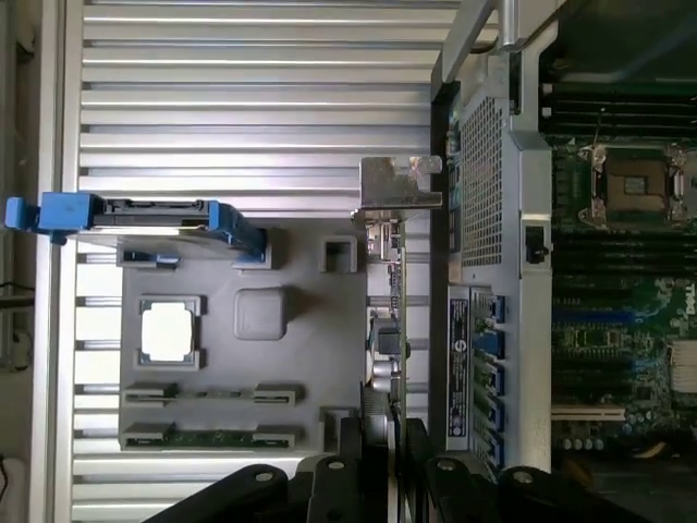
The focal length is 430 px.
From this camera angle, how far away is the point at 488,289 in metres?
0.274

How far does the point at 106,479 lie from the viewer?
382 mm

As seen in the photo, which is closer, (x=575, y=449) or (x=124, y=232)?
(x=124, y=232)

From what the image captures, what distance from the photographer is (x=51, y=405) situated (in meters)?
0.383

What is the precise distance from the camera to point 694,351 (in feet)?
1.198

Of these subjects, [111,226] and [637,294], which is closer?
[111,226]

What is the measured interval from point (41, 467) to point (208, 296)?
0.701ft

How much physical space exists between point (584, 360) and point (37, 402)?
48.5 centimetres

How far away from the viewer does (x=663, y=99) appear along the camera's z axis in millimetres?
376

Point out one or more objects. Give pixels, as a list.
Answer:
- silver end bracket [400,183]

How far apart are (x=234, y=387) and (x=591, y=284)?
325 mm

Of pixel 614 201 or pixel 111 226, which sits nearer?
pixel 111 226

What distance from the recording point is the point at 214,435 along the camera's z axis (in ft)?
1.203

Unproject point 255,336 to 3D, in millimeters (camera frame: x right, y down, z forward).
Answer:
(-52, 39, 244)

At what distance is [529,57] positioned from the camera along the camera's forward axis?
24.0cm

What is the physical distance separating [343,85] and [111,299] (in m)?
0.289

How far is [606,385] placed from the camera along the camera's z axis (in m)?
0.367

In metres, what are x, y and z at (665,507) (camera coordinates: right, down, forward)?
(0.249, 0.188, 0.332)
